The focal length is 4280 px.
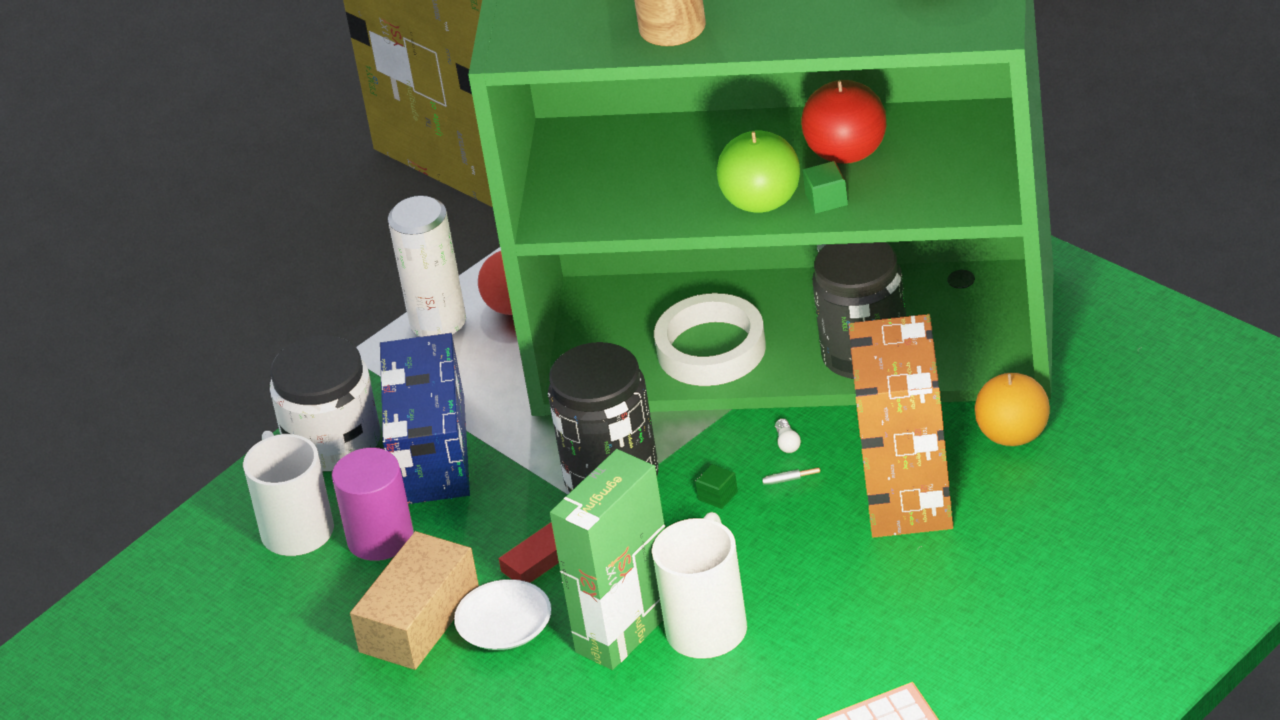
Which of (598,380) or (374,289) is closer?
(598,380)

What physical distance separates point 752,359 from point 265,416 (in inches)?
62.31

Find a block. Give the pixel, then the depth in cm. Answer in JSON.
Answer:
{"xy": [716, 486], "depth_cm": 370.9}

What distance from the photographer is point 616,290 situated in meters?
3.943

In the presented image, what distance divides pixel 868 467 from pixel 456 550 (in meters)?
0.359

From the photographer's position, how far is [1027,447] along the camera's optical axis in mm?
3736

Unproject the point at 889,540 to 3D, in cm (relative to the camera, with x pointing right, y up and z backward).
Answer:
(21.4, -15.5, -366.8)

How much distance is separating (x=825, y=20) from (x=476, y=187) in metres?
2.005

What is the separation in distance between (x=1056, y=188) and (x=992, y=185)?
177.7cm

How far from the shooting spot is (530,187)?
148.45 inches

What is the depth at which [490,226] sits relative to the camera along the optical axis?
553.7 centimetres

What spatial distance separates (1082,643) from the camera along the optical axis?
354.8cm

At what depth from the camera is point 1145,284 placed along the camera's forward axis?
388.1cm

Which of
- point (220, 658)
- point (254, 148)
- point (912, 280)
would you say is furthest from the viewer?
point (254, 148)

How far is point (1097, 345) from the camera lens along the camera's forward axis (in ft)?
12.552

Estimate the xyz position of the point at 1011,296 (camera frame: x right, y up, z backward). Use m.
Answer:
(0.336, 0.057, -3.869)

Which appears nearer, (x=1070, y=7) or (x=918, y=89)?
(x=918, y=89)

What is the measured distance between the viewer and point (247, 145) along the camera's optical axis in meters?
5.730
